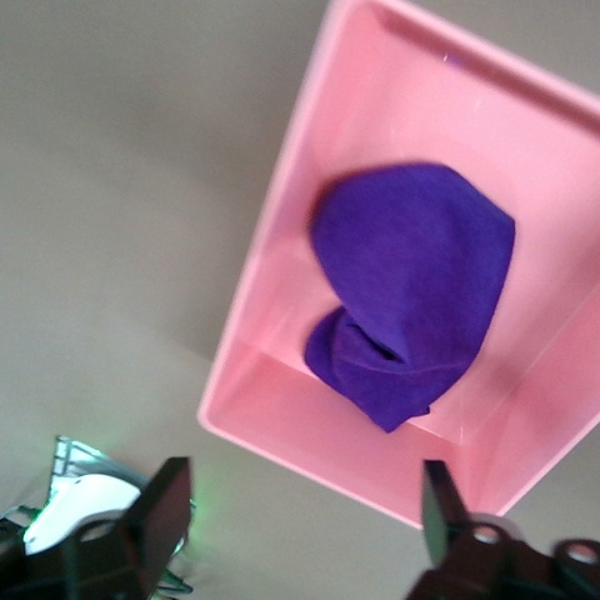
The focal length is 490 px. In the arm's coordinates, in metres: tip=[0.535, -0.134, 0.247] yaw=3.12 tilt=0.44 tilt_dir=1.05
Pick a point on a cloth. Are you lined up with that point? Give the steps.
Cloth: at (413, 249)
Where the gripper would land: (391, 239)
Gap right in the image ≈ 0.016 m
Gap up in the image ≈ -0.006 m
Image right, in the arm's axes = (cos(yaw), sin(yaw)) = (cos(3.12), sin(3.12)) = (-1.000, 0.022)
Image up, in the arm's axes = (-sin(yaw), cos(yaw)) = (-0.022, -1.000)
Move = gap right × image right + gap up × image up = 0.016 × (-1.000, 0.022) + (-0.006) × (-0.022, -1.000) = (-0.016, 0.006) m
Target = tip + move = (0.535, -0.134) + (-0.016, 0.006) = (0.519, -0.128) m
Distance to move = √((-0.016)² + 0.006²) = 0.017 m
Lined up (within 0.02 m)? 0.017 < 0.02, so yes
